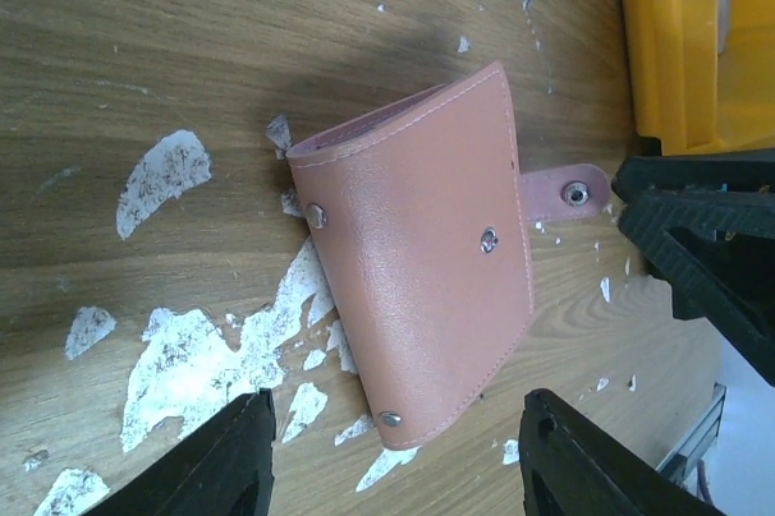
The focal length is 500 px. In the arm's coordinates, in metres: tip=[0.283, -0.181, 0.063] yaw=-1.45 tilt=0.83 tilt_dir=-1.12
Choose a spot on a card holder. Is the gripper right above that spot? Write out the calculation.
Card holder: pixel (417, 199)
Going straight down, the gripper lands at: (247, 344)
Error right in the picture ≈ 0.040 m
Error up in the picture ≈ 0.036 m
Picture right, in the arm's axes = (cos(yaw), sin(yaw)) = (cos(-1.45), sin(-1.45)) = (0.121, -0.993)
Picture up, in the arm's axes = (-sin(yaw), cos(yaw)) = (0.993, 0.121)
Move = error right * picture right + error up * picture up = 0.040 * (0.121, -0.993) + 0.036 * (0.993, 0.121) = (0.041, -0.035) m
Goal = tip + move = (0.283, -0.181) + (0.041, -0.035) = (0.324, -0.216) m
Length of the move = sqrt(0.041^2 + (-0.035)^2) = 0.054 m
Lined up (within 0.02 m)? 0.054 >= 0.02, so no
